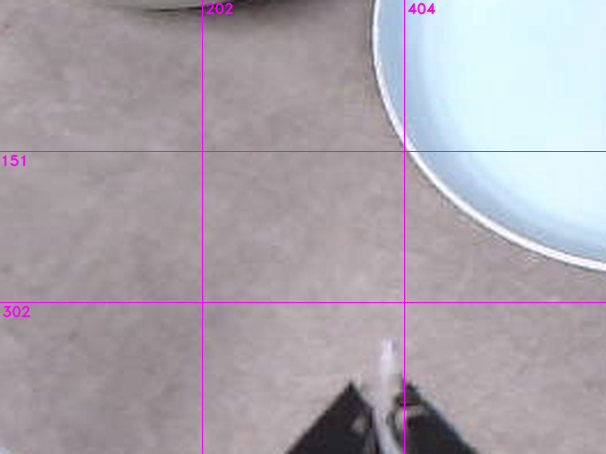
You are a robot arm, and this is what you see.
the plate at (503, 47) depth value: 38 cm.
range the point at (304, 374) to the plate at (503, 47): 14 cm.
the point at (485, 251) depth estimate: 35 cm.
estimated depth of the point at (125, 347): 38 cm.
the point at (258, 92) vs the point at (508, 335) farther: The point at (258, 92).
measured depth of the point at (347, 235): 37 cm.
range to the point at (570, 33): 37 cm.
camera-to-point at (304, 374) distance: 36 cm.
